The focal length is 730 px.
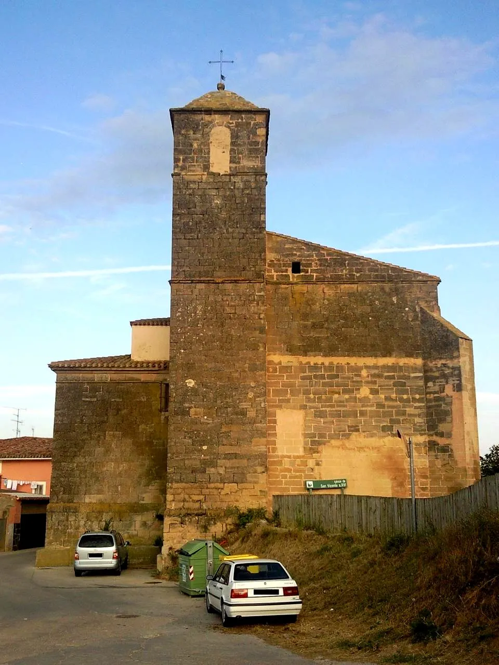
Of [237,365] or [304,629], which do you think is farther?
[237,365]

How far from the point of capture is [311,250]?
22422 mm

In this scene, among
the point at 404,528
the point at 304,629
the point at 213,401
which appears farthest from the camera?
the point at 213,401

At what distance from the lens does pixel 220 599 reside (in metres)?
11.7

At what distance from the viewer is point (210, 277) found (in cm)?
2158

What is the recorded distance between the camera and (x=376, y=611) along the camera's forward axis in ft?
35.1

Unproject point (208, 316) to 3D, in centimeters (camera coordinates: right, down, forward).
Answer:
(-119, -48, 2139)

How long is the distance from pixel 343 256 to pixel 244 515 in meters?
8.22

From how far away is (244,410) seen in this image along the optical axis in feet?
68.1

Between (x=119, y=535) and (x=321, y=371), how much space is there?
25.2ft

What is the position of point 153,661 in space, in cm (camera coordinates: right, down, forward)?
(-116, 395, 882)

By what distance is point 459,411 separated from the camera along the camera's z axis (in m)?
20.7

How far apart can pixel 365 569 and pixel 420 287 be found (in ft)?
36.9

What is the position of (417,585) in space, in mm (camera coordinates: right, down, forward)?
(2368, 3573, 10383)

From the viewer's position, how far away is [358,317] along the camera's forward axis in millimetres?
21828

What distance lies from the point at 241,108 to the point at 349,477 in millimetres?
11630

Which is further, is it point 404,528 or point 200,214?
point 200,214

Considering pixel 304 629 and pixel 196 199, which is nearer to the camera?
pixel 304 629

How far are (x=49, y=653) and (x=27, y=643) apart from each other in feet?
3.25

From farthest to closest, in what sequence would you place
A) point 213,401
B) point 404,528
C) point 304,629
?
point 213,401
point 404,528
point 304,629

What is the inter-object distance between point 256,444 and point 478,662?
505 inches

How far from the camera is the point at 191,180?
73.0 ft

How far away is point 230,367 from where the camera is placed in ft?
68.9
